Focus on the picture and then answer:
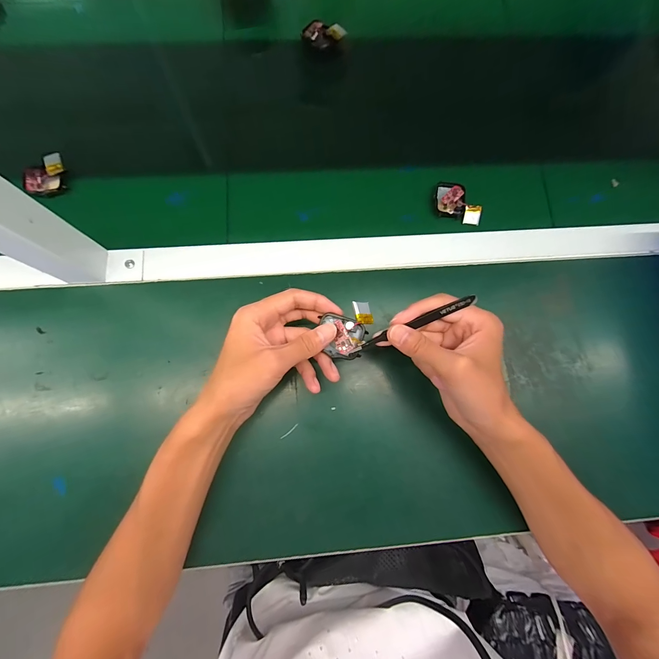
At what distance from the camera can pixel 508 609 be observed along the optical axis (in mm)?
601

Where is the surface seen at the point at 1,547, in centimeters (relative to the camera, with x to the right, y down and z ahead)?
(-31.6, 21.0, 29.2)

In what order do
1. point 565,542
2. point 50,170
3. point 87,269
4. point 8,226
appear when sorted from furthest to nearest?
1. point 50,170
2. point 87,269
3. point 565,542
4. point 8,226

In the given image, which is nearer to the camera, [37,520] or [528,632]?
[37,520]

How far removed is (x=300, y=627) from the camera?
32.0 cm

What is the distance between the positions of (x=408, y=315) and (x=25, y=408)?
15.72 inches

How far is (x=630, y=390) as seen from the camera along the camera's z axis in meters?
0.366

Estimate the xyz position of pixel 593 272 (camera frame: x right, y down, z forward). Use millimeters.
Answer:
(325, -70, 393)

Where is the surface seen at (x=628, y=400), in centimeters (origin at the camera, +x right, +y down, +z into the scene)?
(34.2, 8.2, 36.5)

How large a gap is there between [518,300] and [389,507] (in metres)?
0.278

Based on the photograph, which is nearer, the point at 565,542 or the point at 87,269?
the point at 565,542

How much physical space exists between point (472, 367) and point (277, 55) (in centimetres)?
85.1

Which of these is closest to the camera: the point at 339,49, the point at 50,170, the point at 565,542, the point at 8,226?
the point at 8,226

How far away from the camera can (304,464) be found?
33.0cm

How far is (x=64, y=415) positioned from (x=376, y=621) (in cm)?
38.0

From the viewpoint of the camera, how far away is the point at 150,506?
0.249 m

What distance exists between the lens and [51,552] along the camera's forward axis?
288 millimetres

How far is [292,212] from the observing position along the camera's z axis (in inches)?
15.06

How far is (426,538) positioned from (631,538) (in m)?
0.177

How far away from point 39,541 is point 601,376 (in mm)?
612

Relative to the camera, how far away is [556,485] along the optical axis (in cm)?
27.3

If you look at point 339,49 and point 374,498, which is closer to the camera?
point 374,498

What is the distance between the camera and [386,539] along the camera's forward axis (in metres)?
0.320
